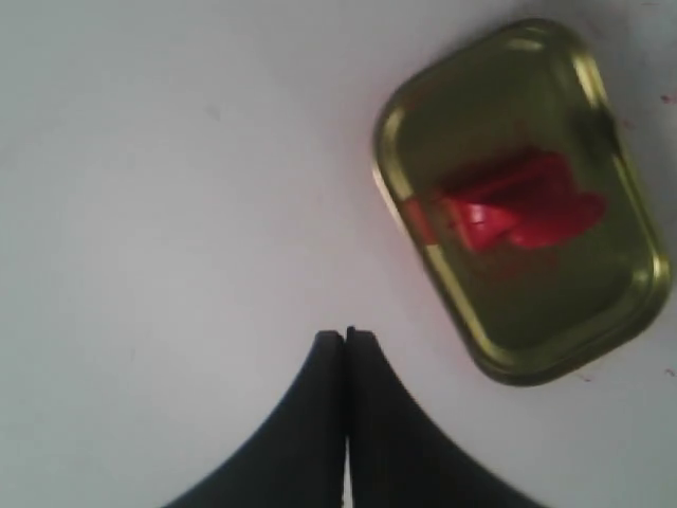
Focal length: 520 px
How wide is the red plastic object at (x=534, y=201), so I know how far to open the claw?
approx. 4.5 cm
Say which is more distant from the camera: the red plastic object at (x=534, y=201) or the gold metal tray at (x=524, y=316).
the gold metal tray
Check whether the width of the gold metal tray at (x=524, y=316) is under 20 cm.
yep
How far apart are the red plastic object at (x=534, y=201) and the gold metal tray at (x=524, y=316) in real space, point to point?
approx. 5.7 cm
